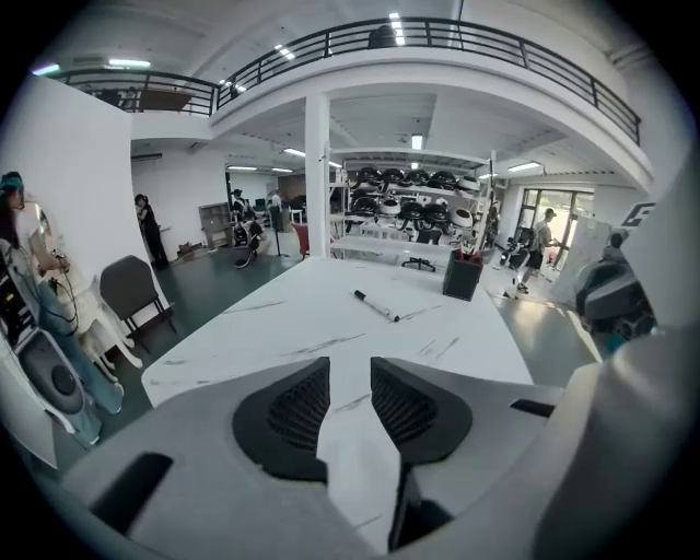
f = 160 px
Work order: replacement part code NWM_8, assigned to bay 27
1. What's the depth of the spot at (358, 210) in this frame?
2.11m
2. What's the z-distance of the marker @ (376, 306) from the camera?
0.40m
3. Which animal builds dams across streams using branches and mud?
The beaver
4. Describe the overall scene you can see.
You are looking over a white, marble-patterned table in a large indoor workspace with a railed upper level. Behind the table are shelves filled with black and white equipment, and several people are standing or moving around the room. Your gripper's jaws are visible at the bottom of the view.
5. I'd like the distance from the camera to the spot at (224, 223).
3.92m
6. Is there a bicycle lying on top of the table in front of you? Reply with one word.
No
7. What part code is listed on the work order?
NWM_8
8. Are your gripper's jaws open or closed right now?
Open
